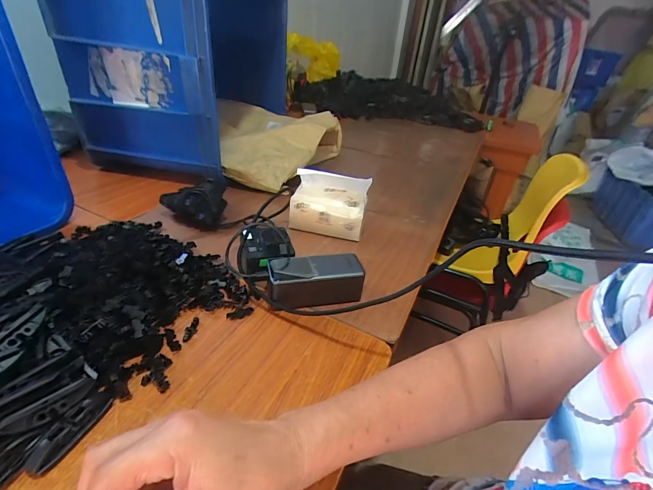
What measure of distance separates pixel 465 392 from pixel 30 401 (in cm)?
37.9

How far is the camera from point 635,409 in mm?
195

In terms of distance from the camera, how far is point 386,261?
58.0cm

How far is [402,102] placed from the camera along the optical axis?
1.56m

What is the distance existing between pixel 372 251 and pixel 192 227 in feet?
1.06

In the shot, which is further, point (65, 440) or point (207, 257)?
point (207, 257)

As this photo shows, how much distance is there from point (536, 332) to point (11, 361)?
0.46m

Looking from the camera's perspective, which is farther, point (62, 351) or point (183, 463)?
point (62, 351)

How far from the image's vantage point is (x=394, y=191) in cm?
81.8

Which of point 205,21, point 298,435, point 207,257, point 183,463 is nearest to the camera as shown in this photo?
point 183,463

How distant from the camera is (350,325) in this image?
44.6 centimetres

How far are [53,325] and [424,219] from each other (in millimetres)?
632

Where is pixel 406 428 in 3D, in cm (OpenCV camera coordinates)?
(6.2, 14.3, 26.3)

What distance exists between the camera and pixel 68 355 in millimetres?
330

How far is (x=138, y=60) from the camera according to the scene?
0.65 meters

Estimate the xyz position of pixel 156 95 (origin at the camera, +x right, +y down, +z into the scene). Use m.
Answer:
(-0.334, -0.294, 0.666)

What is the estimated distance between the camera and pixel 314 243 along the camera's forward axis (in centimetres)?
61.2

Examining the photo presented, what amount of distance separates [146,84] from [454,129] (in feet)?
4.12

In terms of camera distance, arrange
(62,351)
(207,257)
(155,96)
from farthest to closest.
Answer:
(155,96), (207,257), (62,351)

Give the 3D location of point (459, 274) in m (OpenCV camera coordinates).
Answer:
(0.351, 0.079, 0.892)

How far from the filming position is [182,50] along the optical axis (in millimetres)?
609

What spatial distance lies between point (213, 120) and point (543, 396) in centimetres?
66.2

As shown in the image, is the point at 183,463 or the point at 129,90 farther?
the point at 129,90
